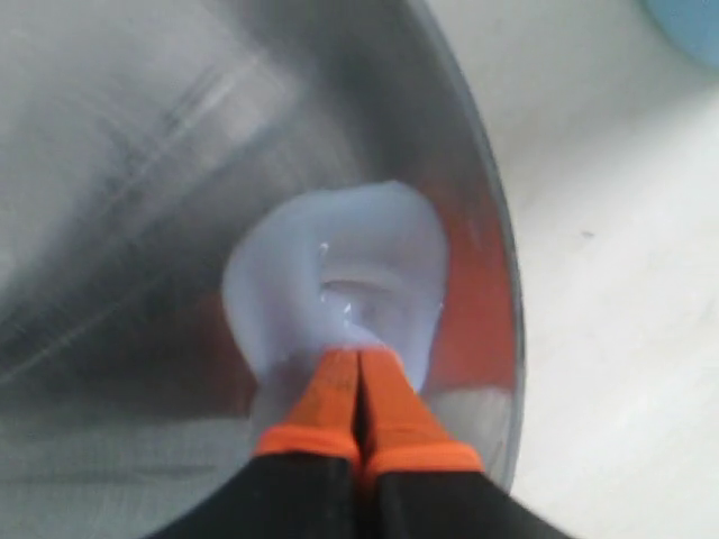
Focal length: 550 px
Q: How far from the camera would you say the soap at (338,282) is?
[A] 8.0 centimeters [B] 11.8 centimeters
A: B
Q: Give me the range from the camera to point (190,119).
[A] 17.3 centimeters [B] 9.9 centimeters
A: B
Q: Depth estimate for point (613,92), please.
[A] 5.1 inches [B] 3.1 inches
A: A
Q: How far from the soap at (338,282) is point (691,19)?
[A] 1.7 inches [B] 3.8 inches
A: B
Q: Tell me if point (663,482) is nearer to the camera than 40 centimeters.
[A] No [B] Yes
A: B
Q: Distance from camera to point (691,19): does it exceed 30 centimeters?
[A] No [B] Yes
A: A
